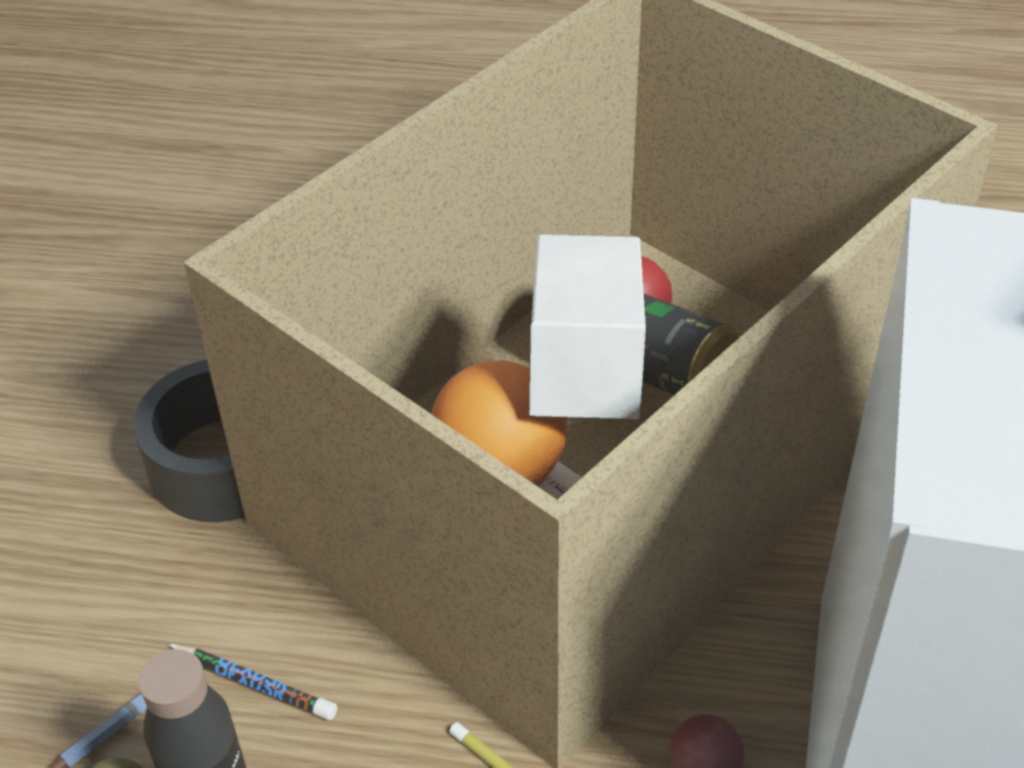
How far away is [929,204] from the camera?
0.655m

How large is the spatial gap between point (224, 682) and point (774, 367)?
0.363 meters

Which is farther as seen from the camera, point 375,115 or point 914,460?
point 375,115

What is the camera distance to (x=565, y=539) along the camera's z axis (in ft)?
2.173

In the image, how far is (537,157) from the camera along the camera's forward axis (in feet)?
3.157

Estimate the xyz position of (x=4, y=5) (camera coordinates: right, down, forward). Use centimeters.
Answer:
(-46.7, -34.8, 135.5)

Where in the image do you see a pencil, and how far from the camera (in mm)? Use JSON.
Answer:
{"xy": [263, 683], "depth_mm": 838}

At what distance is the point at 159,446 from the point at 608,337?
0.322 meters

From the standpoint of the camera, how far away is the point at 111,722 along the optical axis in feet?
2.699

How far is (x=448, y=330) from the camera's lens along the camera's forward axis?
983 millimetres

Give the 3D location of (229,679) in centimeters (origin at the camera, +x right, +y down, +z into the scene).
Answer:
(-16.3, 17.1, 85.1)

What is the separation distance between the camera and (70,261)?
3.631 ft

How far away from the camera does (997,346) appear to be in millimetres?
594

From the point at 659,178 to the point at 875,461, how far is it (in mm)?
447

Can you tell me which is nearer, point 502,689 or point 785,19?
point 502,689

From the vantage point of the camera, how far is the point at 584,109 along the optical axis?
977 mm

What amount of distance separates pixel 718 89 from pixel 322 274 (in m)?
0.298

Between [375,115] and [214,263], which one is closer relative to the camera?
[214,263]
